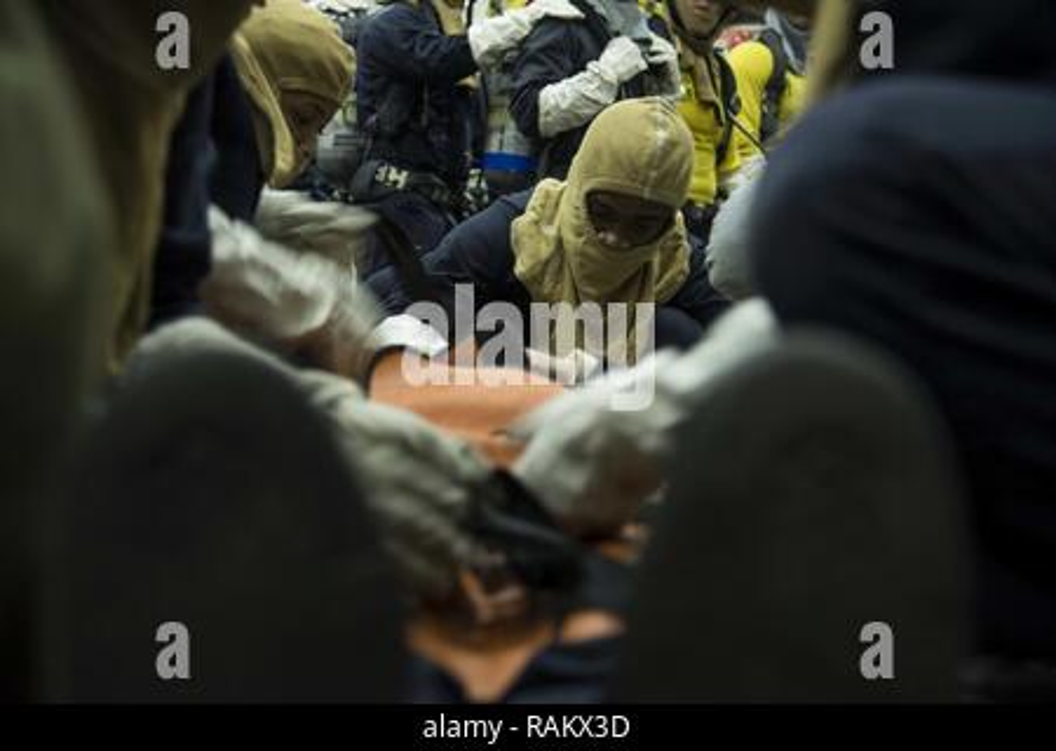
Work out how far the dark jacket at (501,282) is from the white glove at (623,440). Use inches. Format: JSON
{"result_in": 74.7}
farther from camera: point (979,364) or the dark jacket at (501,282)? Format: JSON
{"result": "dark jacket at (501,282)"}
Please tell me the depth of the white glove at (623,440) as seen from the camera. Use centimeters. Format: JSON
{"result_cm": 253.7}
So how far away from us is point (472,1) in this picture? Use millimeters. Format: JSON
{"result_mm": 5898}
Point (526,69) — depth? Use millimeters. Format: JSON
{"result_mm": 5492}
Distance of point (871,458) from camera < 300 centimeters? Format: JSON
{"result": true}
